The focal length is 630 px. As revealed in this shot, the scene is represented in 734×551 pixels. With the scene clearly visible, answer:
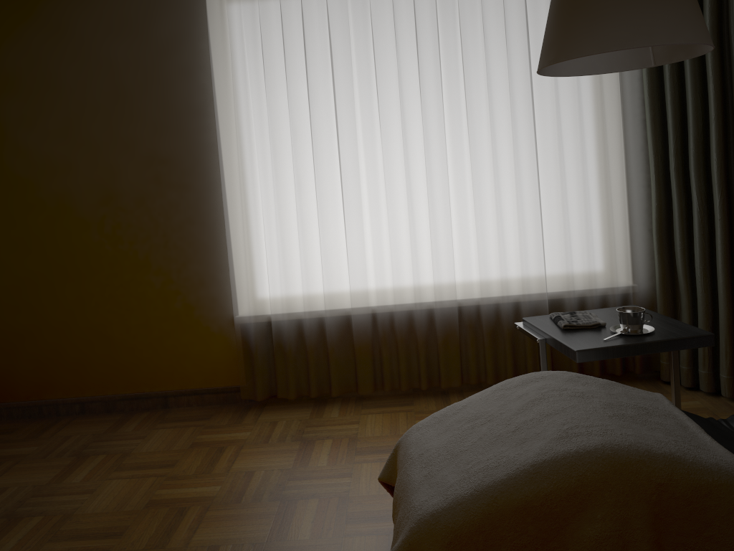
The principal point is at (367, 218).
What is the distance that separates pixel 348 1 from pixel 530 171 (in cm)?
124

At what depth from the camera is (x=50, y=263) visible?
342 cm

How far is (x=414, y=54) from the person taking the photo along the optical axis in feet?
10.4

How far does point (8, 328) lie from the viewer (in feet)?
11.3

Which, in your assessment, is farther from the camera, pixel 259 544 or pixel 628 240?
pixel 628 240

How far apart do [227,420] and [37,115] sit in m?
1.89

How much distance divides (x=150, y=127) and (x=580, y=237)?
231cm

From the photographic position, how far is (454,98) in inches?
125

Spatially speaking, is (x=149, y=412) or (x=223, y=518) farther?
(x=149, y=412)

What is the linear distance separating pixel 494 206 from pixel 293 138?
107 centimetres

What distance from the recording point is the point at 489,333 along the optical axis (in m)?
3.23

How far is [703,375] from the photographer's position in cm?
295

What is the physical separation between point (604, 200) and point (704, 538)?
78.9 inches

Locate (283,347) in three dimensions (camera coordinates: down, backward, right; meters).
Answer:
(0.67, -3.29, -0.43)

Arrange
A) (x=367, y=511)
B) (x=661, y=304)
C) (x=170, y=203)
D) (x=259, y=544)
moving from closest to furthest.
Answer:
(x=259, y=544) < (x=367, y=511) < (x=661, y=304) < (x=170, y=203)

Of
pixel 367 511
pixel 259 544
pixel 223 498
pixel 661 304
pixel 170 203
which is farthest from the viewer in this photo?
pixel 170 203

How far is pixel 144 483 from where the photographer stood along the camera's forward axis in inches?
101

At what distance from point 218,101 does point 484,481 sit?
2371mm

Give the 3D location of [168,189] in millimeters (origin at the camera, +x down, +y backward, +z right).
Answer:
(-156, -3358, -1055)

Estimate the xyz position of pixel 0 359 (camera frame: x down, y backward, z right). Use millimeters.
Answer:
(774, -3468, -2009)

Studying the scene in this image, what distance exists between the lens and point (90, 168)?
11.1ft

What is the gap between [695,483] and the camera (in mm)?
1395

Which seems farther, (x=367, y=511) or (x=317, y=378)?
(x=317, y=378)
